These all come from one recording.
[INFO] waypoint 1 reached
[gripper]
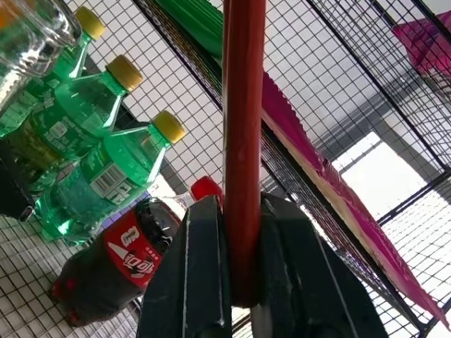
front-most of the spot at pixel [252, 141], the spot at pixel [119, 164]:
the spot at pixel [252, 141]
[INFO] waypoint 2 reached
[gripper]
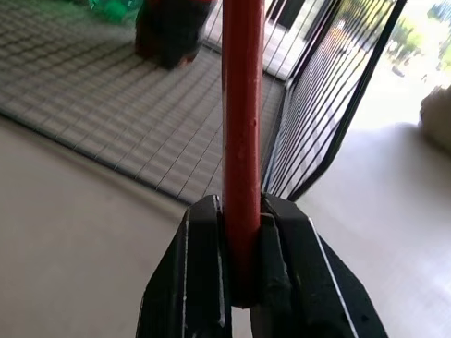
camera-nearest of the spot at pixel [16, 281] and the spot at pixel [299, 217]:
the spot at pixel [299, 217]
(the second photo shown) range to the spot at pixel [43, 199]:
167 millimeters
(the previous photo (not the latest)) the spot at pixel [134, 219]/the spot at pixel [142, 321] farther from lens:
the spot at pixel [134, 219]
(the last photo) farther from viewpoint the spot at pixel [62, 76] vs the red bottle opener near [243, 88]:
the spot at pixel [62, 76]
